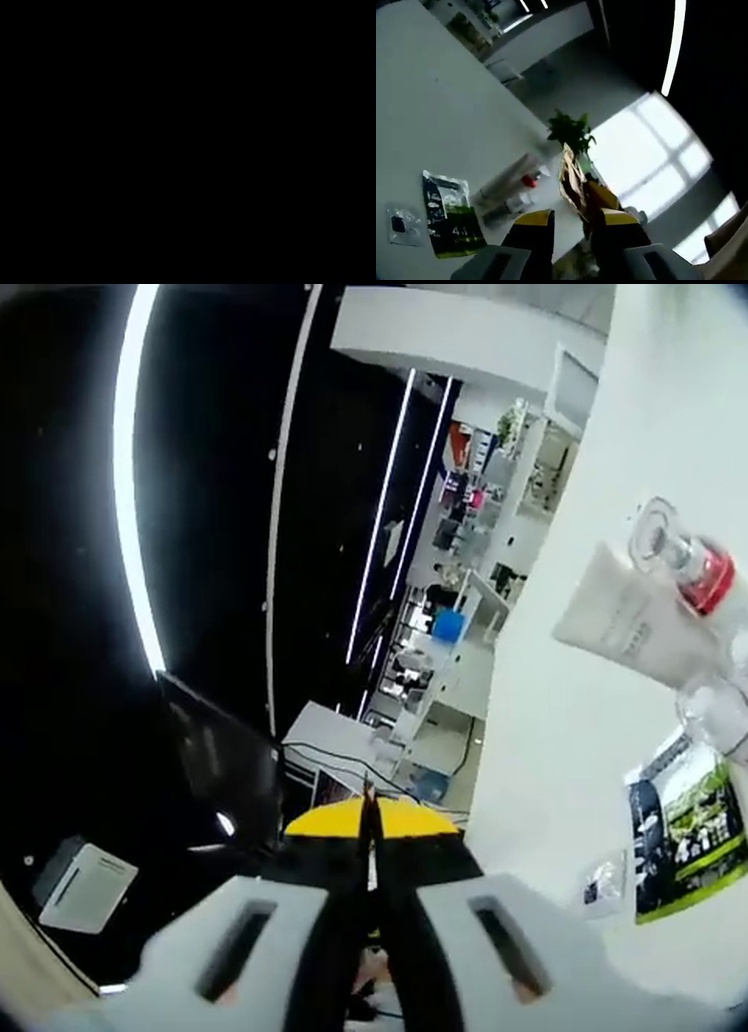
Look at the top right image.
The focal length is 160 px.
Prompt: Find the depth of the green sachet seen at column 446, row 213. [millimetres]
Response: 199 millimeters

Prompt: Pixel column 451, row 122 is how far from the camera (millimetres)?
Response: 359 millimeters

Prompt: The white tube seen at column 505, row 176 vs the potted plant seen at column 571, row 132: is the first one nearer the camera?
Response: yes

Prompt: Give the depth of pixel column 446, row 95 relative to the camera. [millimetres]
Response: 391 millimeters

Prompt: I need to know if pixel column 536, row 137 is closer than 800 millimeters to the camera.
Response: no

